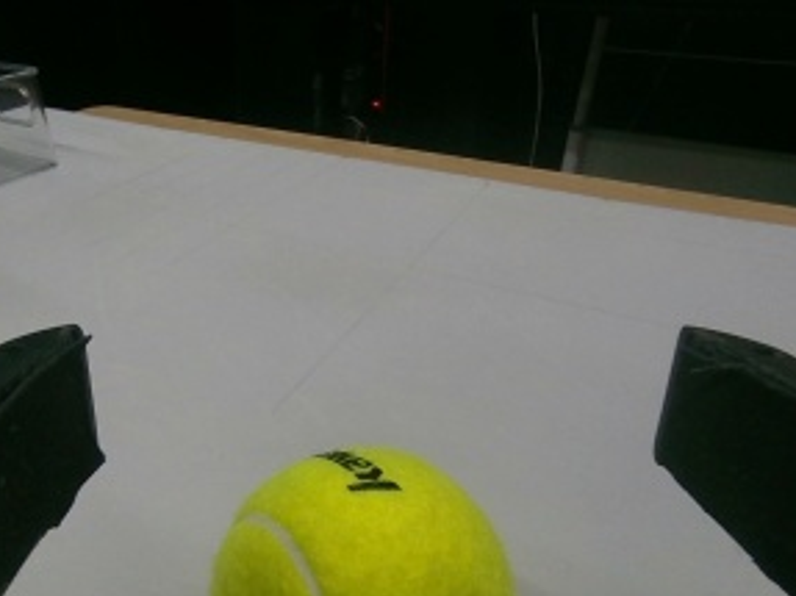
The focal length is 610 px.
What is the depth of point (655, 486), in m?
0.199
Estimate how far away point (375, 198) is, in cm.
41.3
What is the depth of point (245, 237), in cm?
36.6
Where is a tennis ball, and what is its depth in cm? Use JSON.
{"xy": [361, 569], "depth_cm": 10.3}
